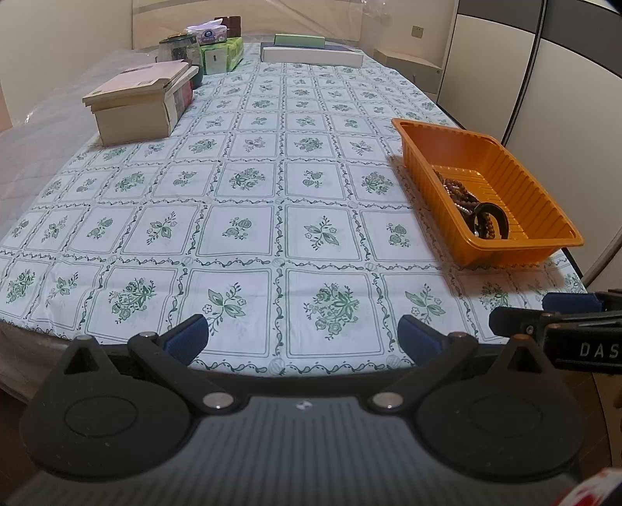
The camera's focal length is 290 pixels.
The jewelry at pixel [472, 206] nearer to the lens than the spot at pixel [282, 9]? (yes/no) -> Yes
what is distance of the spot at pixel [358, 293] to the camera
Answer in m. Roughly is fine. -> 0.25 metres
At what distance from the camera does the spot at pixel [199, 21] appear in m? Roughly is fine. -> 1.41 metres
Order the spot at pixel [217, 371] and the spot at pixel [408, 102] by distance to the camera: which is closest? -> The spot at pixel [217, 371]
I need to know if the spot at pixel [461, 271] is closer than 0.37 metres to the camera. (yes/no) -> Yes
What is the distance between the spot at pixel [282, 9] and the jewelry at pixel [472, 206], measured point to point in m? Roughly is fine. -> 1.88 metres
how far between the spot at pixel [358, 293] and the spot at pixel [199, 21]
Answer in m. Roughly is fine. -> 2.08 metres
What is the depth value of the spot at pixel [372, 257] in m? Roughly is fine. -> 0.28 metres
